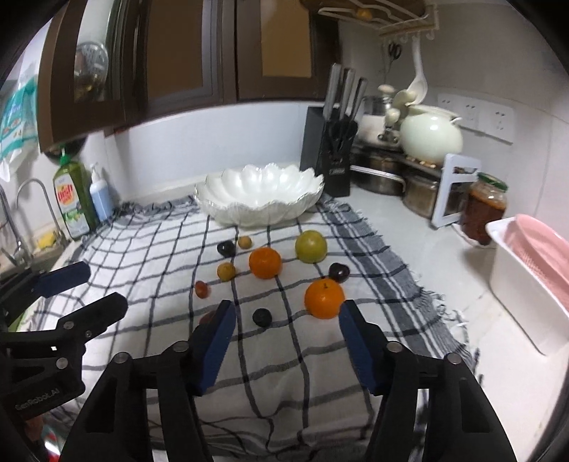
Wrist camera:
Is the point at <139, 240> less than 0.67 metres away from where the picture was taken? yes
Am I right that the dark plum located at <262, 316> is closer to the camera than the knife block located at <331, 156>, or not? yes
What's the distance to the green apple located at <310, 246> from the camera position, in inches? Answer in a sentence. Along the camera's viewing axis, the green apple located at <310, 246> is 12.2 inches out.
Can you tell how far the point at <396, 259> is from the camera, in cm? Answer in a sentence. The camera sees the point at <396, 259> at a depth of 31.2 centimetres.
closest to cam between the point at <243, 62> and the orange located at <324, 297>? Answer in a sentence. In this photo, of the point at <243, 62> and the orange located at <324, 297>, the one closer to the camera is the orange located at <324, 297>.
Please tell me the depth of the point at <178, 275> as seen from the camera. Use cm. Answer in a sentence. The camera sees the point at <178, 275> at a depth of 30.7 centimetres.
